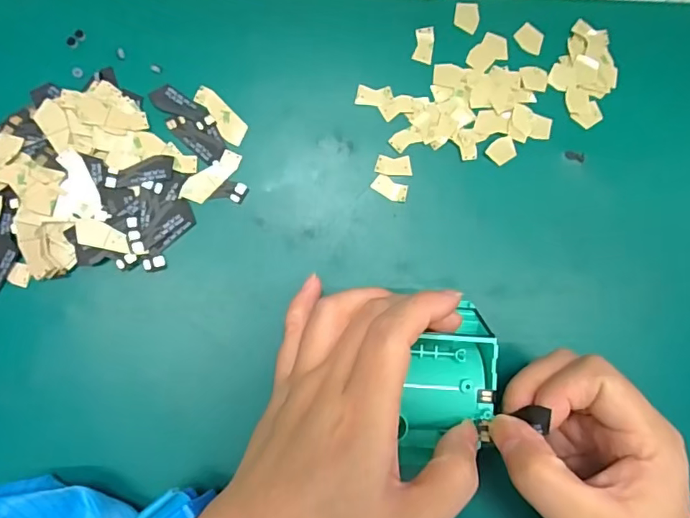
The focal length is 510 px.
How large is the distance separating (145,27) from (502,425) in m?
0.283

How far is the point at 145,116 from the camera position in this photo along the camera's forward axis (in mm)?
281

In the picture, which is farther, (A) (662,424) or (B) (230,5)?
(B) (230,5)

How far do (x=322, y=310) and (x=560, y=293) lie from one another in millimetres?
148

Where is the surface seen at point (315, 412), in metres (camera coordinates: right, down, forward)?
(-0.012, 0.064, 0.214)

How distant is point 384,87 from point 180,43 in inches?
4.66

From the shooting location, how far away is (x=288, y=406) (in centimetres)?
22.5

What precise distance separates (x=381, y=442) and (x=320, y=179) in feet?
0.481

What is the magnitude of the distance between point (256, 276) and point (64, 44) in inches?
6.59

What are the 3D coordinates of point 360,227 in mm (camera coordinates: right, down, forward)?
(9, -17, 284)

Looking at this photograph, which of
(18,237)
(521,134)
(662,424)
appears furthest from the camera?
(521,134)

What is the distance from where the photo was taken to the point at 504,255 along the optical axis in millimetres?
290

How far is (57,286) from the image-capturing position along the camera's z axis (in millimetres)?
272

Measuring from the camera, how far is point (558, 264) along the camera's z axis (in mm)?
296

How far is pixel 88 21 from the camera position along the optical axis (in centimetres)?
28.6

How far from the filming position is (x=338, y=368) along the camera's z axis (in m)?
0.219

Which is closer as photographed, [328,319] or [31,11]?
[328,319]

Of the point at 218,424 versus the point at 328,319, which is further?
the point at 218,424

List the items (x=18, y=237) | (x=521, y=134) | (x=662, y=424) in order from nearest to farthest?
(x=662, y=424) → (x=18, y=237) → (x=521, y=134)

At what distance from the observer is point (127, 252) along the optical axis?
0.273 m

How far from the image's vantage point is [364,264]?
0.281 m

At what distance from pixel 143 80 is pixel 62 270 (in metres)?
0.112

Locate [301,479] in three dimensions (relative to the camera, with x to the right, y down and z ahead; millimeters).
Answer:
(-17, 88, 204)
